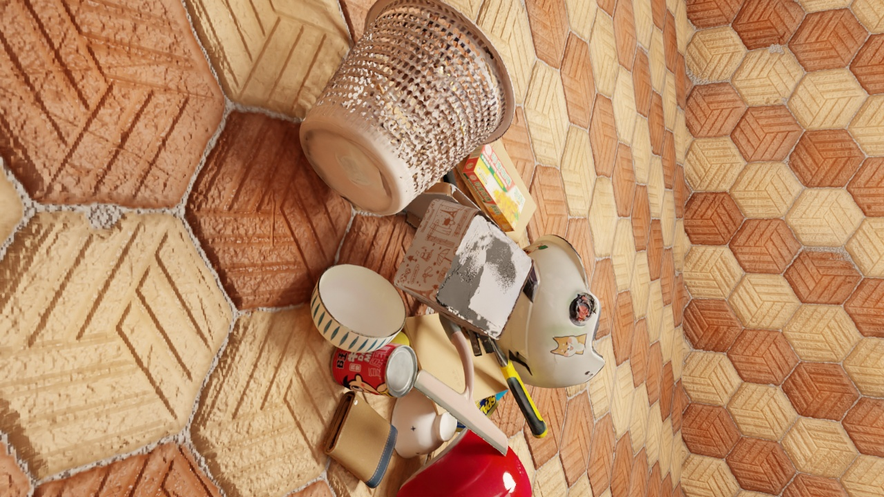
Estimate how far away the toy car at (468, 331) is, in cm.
106.7
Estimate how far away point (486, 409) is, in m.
1.133
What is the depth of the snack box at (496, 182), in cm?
109.8
